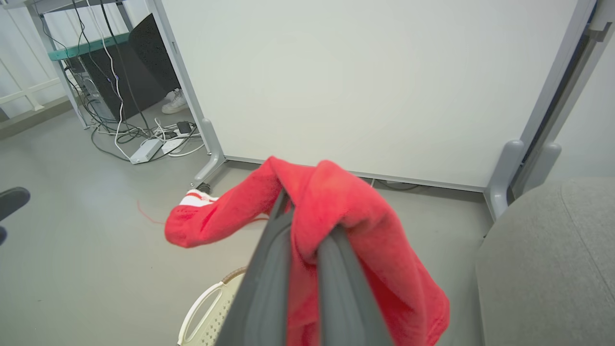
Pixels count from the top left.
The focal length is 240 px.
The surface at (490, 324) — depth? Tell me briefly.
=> The surface at (490, 324) sits about 13.6 inches away.
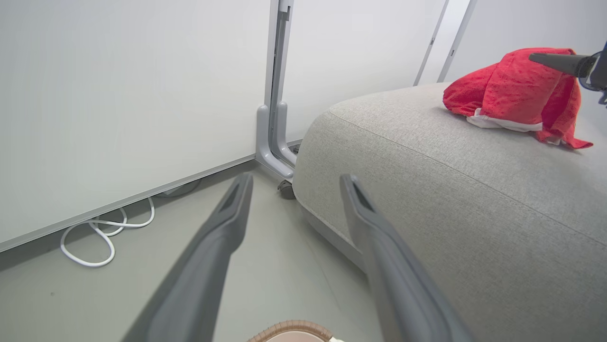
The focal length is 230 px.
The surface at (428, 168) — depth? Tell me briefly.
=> The surface at (428, 168) sits about 13.1 inches away.
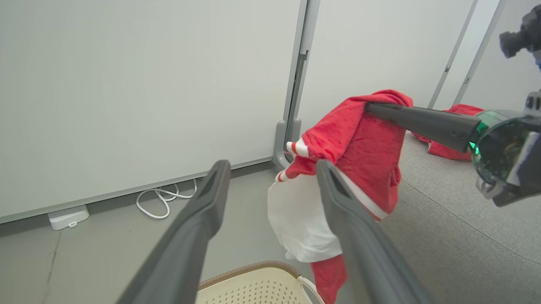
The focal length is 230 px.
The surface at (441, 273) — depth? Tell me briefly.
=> The surface at (441, 273) sits about 14.2 inches away.
